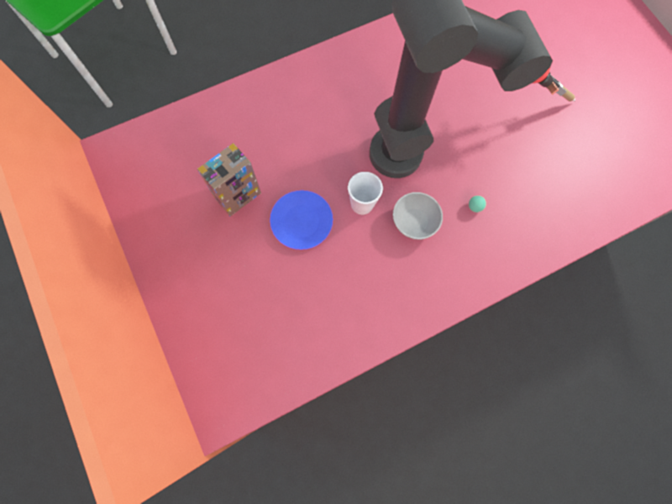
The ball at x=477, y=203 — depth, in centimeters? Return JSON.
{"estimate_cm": 107.1}
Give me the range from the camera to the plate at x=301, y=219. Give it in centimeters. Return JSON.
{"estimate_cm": 108.7}
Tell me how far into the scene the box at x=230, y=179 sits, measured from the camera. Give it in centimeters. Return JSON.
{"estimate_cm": 95.0}
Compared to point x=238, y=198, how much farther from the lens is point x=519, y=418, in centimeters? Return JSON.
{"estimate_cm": 65.7}
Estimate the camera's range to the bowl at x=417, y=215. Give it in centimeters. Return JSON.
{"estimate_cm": 109.6}
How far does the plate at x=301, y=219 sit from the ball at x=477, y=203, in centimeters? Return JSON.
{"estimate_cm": 41.5}
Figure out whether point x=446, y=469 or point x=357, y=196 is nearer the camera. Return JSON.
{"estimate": "point x=357, y=196"}
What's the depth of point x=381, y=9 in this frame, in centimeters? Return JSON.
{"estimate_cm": 220.9}
